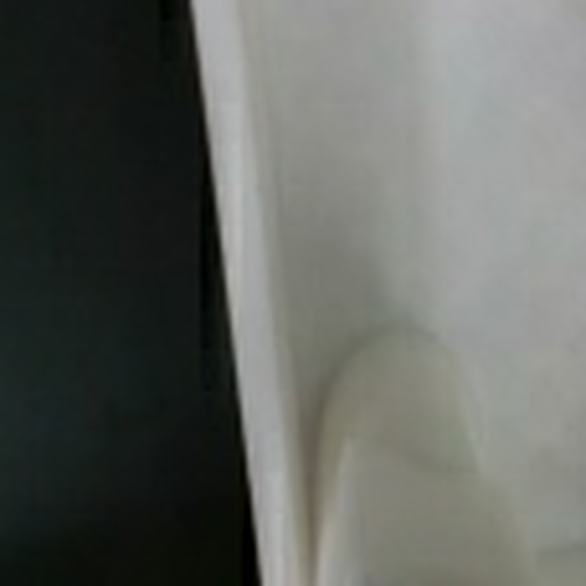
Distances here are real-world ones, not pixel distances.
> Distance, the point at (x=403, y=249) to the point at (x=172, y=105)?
The distance is about 0.047 m.
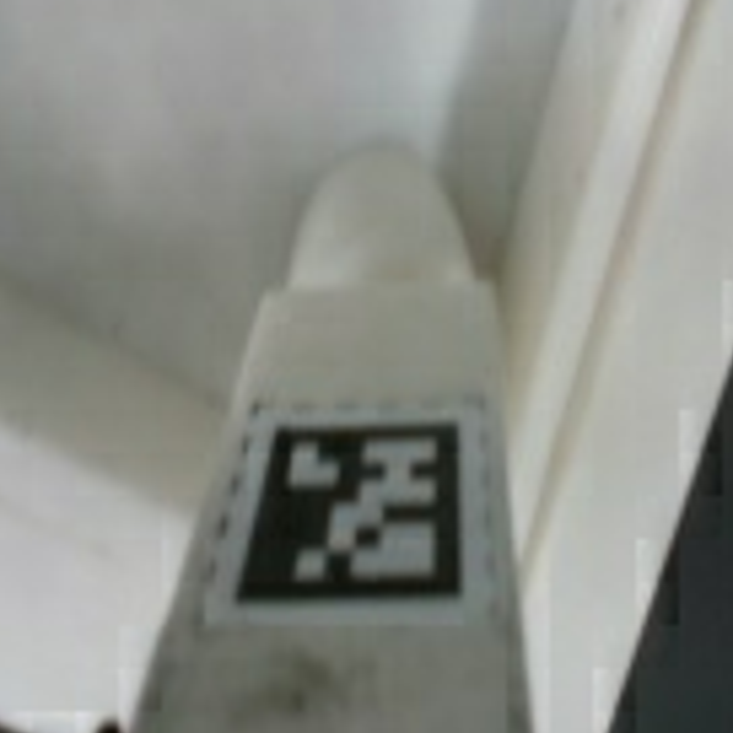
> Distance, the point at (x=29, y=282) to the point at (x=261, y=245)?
The distance is about 0.038 m.
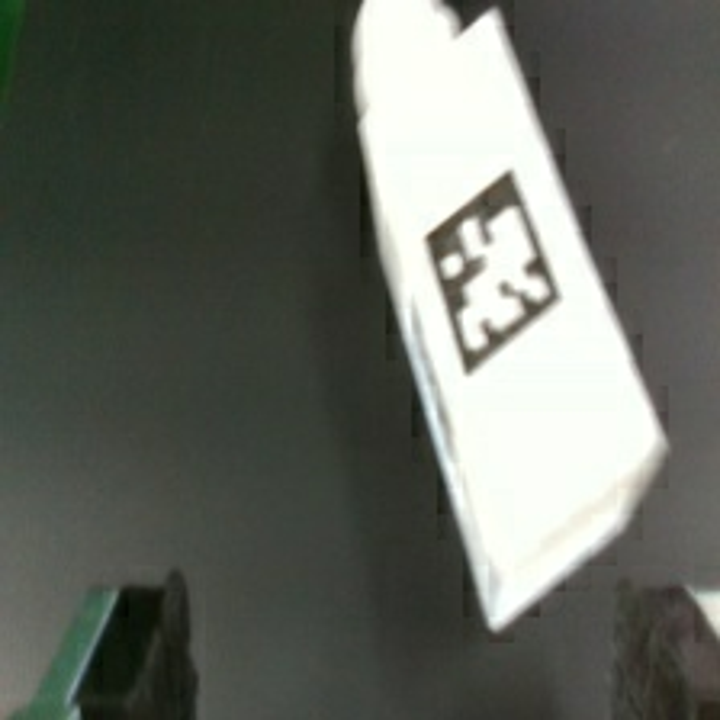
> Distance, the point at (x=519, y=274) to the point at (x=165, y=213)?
The distance is about 0.110 m.
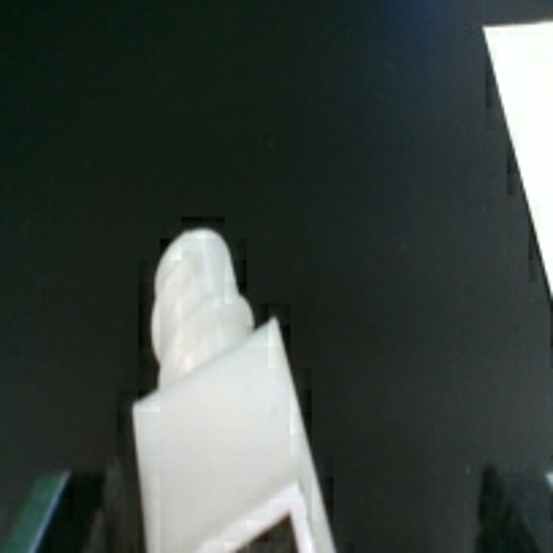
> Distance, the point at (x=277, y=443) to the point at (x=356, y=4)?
The distance is about 0.128 m.
